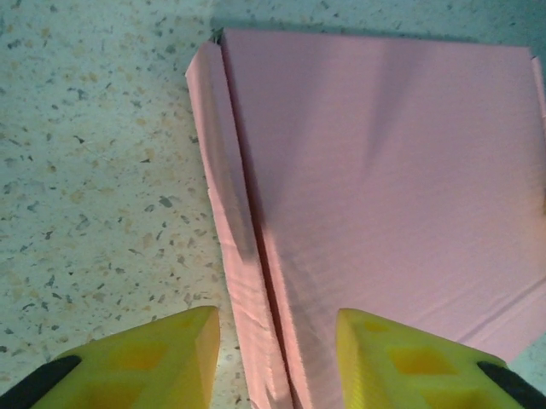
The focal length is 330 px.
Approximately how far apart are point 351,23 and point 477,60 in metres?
0.079

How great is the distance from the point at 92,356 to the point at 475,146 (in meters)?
0.196

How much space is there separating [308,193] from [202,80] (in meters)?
0.053

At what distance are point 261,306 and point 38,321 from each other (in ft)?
0.223

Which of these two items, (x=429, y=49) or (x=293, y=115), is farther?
(x=429, y=49)

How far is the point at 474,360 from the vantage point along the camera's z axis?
63 millimetres

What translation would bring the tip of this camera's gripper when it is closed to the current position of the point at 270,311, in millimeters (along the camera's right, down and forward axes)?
(-2, 2, 18)

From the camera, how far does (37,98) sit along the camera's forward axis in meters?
0.104

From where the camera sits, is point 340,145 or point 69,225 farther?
point 340,145

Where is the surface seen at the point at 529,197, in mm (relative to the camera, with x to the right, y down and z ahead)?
(165, -4, 211)

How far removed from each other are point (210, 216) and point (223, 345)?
49 mm

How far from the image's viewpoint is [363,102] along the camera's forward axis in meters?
0.136

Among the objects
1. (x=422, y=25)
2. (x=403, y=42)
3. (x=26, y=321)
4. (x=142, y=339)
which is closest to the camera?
(x=142, y=339)

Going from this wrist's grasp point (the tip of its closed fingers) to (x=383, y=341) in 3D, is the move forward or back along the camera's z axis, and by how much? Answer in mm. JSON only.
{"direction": "back", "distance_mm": 23}

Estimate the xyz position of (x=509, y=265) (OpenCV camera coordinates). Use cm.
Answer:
(13.9, 3.6, 19.3)

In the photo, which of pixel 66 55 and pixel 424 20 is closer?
pixel 66 55

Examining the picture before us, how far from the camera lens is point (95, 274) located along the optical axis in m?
0.108

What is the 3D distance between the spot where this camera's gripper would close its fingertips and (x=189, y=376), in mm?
32

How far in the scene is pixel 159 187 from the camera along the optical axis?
11.9 centimetres

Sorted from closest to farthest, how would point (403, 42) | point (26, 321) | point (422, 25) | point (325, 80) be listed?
point (26, 321), point (325, 80), point (403, 42), point (422, 25)

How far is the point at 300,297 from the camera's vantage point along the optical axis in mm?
114

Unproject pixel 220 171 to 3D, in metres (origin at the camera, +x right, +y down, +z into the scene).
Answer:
(-0.018, -0.011, 0.113)

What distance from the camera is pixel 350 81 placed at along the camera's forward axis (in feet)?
0.438

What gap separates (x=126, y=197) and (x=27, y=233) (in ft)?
0.099

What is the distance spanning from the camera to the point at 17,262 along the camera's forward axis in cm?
9.9

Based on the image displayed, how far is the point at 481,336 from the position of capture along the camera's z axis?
174mm

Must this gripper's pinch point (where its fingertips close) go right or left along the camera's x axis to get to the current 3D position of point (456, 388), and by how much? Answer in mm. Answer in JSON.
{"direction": "right", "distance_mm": 31}
